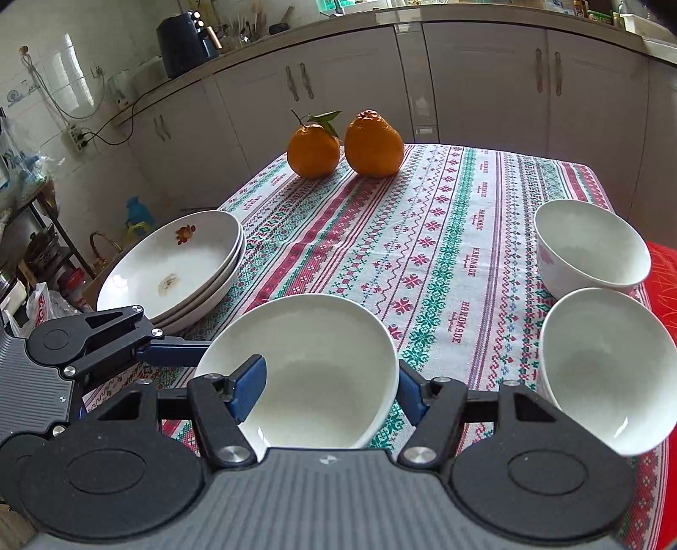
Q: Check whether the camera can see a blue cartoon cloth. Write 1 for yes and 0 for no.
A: 0
Q: What's the distance between the white bowl at [321, 359] and the spot at [321, 424]? Answer in cm. No need to be exact.
A: My estimate is 4 centimeters.
Q: What is the direct line distance between the spot at [339, 239] and the patterned cloth at [444, 237]? Answer in cm. No need to be exact.
A: 11 centimeters
